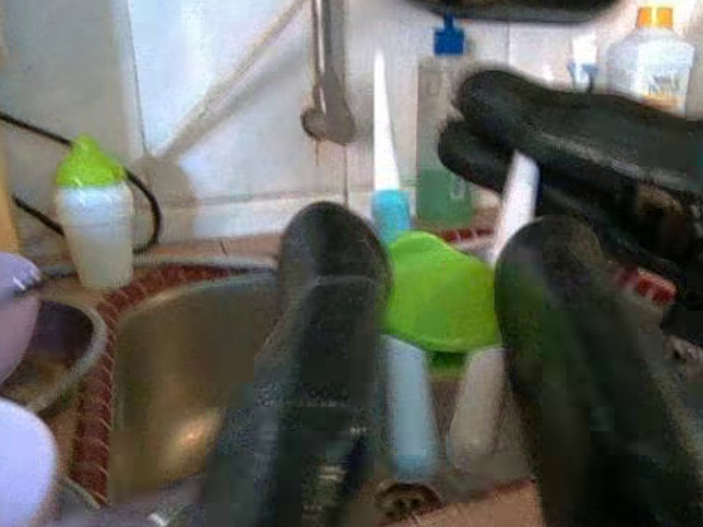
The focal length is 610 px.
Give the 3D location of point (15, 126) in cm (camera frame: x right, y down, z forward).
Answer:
(-26.9, -11.1, 50.7)

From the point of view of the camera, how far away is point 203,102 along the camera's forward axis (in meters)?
0.545

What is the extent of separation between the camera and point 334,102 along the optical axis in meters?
0.530

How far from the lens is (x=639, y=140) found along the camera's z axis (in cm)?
13.8

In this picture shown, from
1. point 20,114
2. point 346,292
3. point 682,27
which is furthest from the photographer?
point 682,27

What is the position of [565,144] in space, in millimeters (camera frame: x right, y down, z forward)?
(52, -29, 144)

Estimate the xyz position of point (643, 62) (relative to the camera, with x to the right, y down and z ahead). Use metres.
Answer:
(0.313, -0.216, 0.620)

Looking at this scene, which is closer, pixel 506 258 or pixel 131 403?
pixel 506 258

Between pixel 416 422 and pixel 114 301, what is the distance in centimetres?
42.6

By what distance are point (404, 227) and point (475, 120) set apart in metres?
0.054

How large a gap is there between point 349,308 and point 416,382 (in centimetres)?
1.7

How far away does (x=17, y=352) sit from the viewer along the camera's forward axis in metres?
0.317

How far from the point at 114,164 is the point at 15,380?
19.5 centimetres

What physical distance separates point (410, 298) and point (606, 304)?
3.4 cm

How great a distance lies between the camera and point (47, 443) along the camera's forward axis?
209mm

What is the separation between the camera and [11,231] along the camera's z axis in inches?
17.12

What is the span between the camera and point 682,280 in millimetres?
139

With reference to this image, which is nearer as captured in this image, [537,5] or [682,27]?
[537,5]

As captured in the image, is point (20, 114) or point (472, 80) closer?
point (472, 80)

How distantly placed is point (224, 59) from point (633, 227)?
476 mm

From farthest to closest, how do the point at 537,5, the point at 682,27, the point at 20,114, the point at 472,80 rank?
the point at 682,27 → the point at 537,5 → the point at 20,114 → the point at 472,80

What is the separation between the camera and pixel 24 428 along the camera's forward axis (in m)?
0.216

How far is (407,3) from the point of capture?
0.587m
